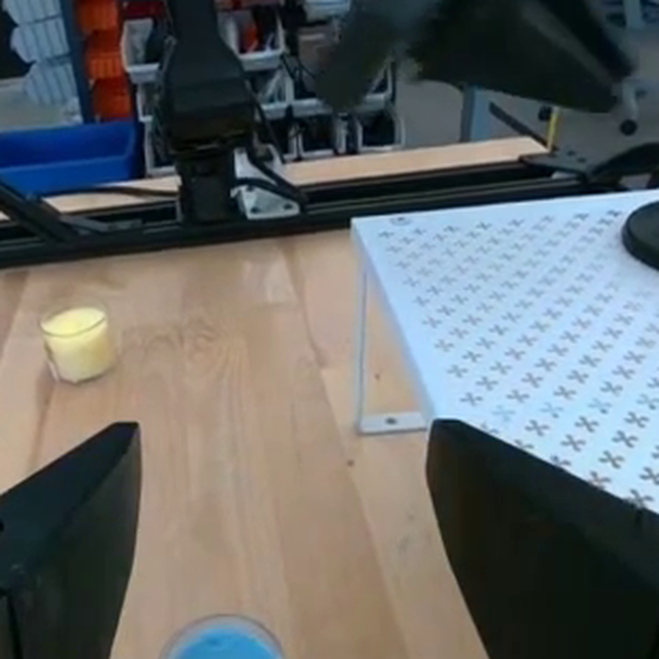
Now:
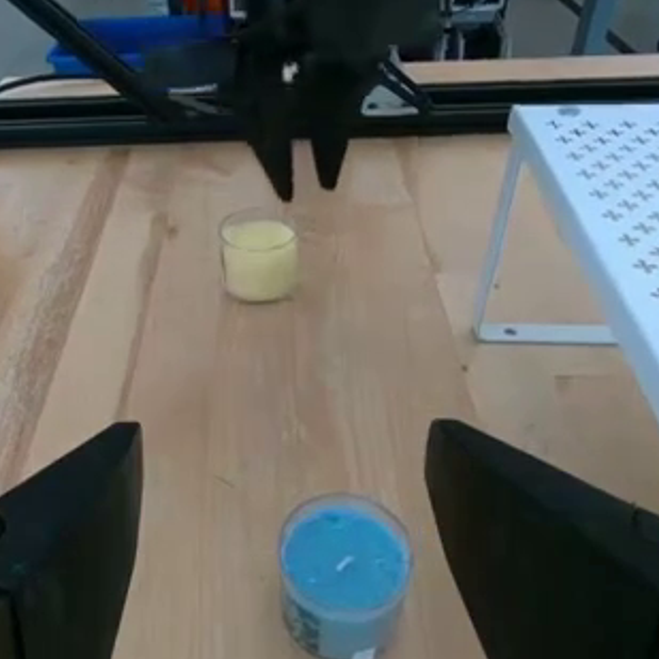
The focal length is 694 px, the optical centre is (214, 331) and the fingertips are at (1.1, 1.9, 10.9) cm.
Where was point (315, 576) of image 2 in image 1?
out of view
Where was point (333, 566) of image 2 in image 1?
out of view
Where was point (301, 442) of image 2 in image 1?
[191, 560]
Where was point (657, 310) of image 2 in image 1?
[465, 413]
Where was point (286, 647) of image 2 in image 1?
out of view
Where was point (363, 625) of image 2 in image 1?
out of view
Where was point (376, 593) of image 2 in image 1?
out of view
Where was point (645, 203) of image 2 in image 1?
[461, 307]
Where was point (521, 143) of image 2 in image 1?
[361, 254]
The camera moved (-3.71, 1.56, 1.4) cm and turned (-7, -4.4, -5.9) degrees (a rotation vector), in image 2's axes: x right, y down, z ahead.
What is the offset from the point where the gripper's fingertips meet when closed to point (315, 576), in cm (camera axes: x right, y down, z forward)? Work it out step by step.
Same point in image 1: out of view, so can't triangulate
Depth by eye ≈ 25.9 cm
Right of the camera = (x − centre x) × depth / focal length = (315 − 214) × 25.9 / 694 = 3.8 cm
Down from the camera = (y − centre y) × depth / focal length = (576 − 331) × 25.9 / 694 = 9.1 cm
Offset = (right, down, depth) − fingertips = (3.8, 9.1, 25.9) − (1.1, 1.9, 10.9) = (2.7, 7.2, 15.0) cm
Between the fingers? no
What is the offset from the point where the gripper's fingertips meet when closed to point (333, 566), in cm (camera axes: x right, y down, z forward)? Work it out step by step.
Same point in image 1: out of view, so can't triangulate
Depth by eye ≈ 26.2 cm
Right of the camera = (x − centre x) × depth / focal length = (333 − 214) × 26.2 / 694 = 4.5 cm
Down from the camera = (y − centre y) × depth / focal length = (566 − 331) × 26.2 / 694 = 8.9 cm
Offset = (right, down, depth) − fingertips = (4.5, 8.9, 26.2) − (1.1, 1.9, 10.9) = (3.4, 7.0, 15.3) cm
Between the fingers? no
